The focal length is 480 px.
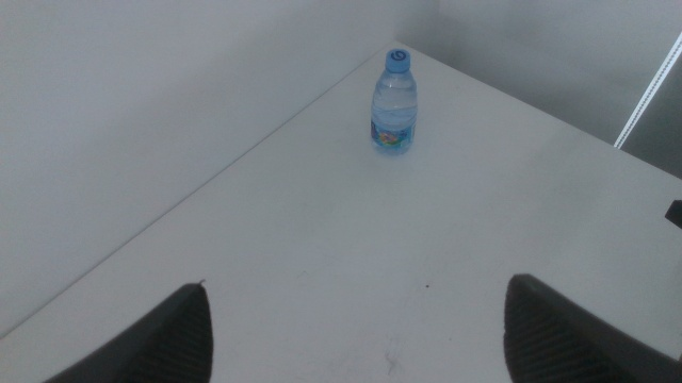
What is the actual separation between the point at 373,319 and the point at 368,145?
0.28 metres

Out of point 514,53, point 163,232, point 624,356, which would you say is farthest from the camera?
point 514,53

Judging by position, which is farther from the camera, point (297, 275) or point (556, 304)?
point (297, 275)

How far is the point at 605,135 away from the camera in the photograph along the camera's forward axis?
89.8 cm

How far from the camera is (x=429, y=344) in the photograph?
1.848 ft

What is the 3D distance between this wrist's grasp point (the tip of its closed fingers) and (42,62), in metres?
0.46

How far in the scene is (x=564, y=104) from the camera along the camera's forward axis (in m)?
0.91

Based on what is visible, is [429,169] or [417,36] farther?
[417,36]

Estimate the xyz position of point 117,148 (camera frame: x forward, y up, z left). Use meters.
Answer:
(0.574, 0.051, 0.263)

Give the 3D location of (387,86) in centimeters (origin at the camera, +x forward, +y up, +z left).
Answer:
(62.8, 13.7, -6.1)

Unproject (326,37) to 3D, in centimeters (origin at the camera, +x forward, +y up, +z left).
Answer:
(75.1, 23.9, 2.2)

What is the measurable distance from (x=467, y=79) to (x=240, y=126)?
38.9 cm

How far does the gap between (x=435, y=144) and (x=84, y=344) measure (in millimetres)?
549

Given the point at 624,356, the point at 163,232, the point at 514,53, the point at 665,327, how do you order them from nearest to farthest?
the point at 624,356 < the point at 665,327 < the point at 163,232 < the point at 514,53

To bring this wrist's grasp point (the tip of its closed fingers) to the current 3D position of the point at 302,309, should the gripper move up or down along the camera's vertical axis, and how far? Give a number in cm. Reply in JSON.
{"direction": "down", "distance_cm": 11.7}

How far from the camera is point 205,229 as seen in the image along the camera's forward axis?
69.4cm

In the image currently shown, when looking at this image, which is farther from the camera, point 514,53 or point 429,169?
point 514,53

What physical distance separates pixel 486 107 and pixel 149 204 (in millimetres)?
530

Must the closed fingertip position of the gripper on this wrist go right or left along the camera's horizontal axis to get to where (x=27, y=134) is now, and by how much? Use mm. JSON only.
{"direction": "left", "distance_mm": 312}

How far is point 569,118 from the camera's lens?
928 mm

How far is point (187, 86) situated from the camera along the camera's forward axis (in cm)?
59.9

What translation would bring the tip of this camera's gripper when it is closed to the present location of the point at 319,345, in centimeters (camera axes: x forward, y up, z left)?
(45.6, -15.2, 2.9)

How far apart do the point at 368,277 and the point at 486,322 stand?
152mm

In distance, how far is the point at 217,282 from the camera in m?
0.64

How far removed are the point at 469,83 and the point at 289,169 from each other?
1.110 ft

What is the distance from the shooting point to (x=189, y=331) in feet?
0.34

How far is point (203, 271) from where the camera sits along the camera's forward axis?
65.4 cm
